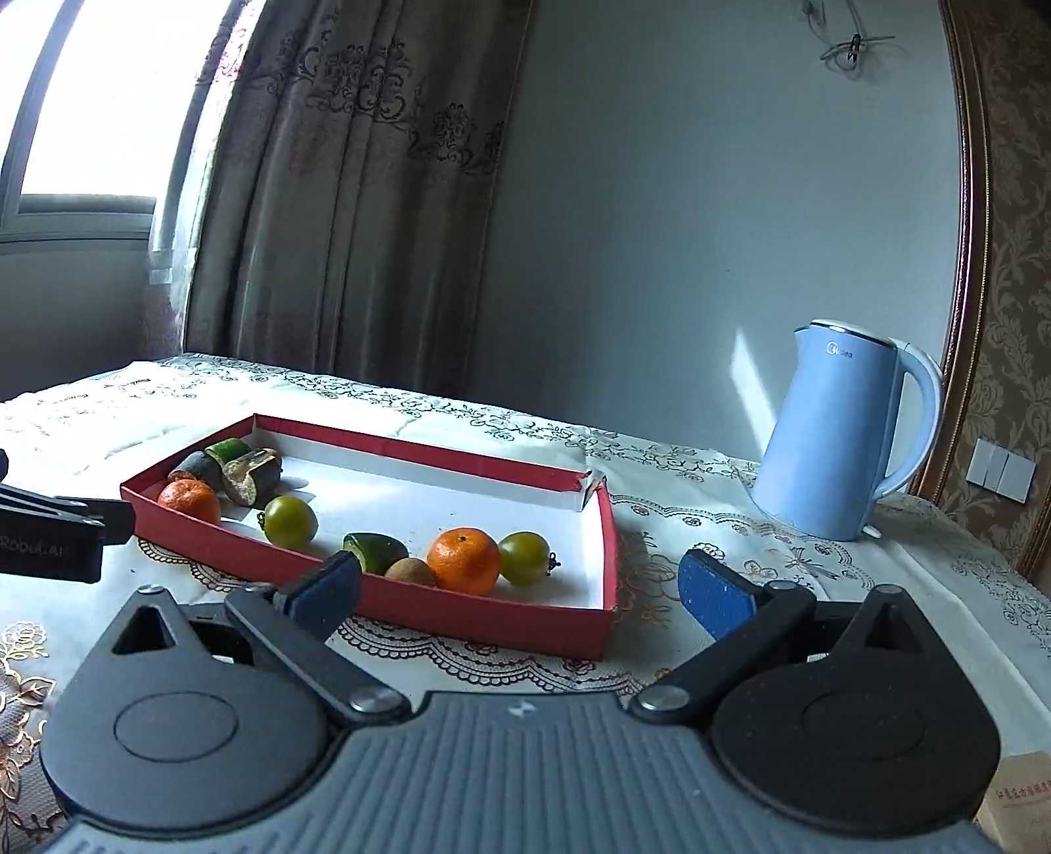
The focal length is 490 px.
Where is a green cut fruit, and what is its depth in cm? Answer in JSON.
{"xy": [378, 552], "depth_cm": 26.2}
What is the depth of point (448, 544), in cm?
27.0
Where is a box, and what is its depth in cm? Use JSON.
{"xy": [406, 491], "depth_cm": 39.6}
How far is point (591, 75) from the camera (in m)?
1.111
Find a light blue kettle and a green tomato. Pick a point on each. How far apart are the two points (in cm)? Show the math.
Light blue kettle: at (822, 472), depth ≈ 45.5 cm
Green tomato: at (527, 556), depth ≈ 29.0 cm
Offset across the image ≈ 32.1 cm
Depth offset = 45.5 − 29.0 = 16.5 cm
Total distance = √(offset across the image² + depth offset²) = √(32.1² + 16.5²) = 36.1 cm
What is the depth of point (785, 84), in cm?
83.9
